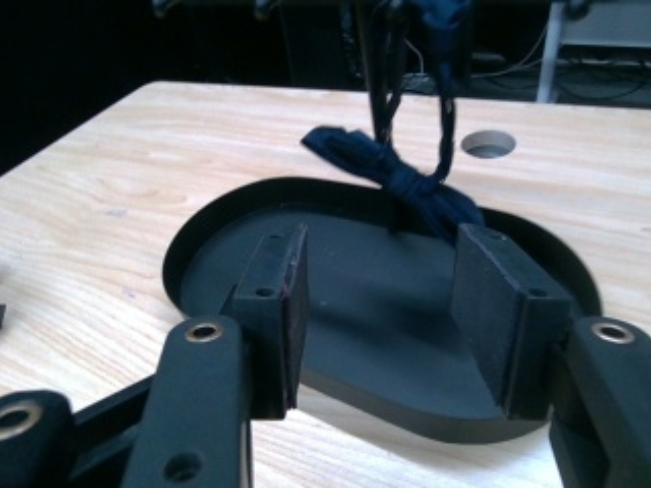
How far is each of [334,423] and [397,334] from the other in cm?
6.6

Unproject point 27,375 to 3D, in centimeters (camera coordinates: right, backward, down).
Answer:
(-20.9, -31.7, 9.2)

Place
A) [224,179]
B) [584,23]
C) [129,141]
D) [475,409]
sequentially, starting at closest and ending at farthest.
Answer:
[475,409], [224,179], [129,141], [584,23]

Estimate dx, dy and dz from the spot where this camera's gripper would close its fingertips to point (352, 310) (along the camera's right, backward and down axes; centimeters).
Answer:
(0.5, -18.4, 3.6)

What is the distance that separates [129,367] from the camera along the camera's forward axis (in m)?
0.304

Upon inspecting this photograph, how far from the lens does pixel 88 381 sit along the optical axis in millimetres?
301

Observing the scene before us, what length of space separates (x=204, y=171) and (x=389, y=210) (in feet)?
0.753

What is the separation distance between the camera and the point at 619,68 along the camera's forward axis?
1.663 meters

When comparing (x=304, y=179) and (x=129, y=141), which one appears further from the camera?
(x=129, y=141)

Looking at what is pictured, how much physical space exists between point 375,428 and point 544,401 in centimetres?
17.6

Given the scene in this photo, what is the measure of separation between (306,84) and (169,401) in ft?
5.423

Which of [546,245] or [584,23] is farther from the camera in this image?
[584,23]

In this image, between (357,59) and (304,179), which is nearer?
(304,179)

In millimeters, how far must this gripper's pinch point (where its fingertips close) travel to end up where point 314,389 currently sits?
169

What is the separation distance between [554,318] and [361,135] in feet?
0.609

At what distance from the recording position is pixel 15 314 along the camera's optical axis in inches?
14.50

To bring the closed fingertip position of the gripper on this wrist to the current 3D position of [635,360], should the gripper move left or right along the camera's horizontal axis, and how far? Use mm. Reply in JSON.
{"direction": "right", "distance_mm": 30}

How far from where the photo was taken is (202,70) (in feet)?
4.990

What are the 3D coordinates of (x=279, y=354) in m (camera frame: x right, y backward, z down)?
(-0.008, -0.076, 0.019)

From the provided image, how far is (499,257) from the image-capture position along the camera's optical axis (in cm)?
8.5

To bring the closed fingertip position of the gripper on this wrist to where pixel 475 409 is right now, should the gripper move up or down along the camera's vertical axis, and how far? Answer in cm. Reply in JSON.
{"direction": "down", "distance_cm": 8.0}

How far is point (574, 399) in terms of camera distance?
67 mm

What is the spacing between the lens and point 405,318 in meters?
0.283

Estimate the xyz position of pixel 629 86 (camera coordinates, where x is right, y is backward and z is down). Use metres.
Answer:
(1.115, -1.561, -0.578)

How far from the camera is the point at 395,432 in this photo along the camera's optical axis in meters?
0.234

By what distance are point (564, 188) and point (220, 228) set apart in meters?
0.287

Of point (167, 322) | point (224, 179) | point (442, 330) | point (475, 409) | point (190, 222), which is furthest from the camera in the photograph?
point (224, 179)
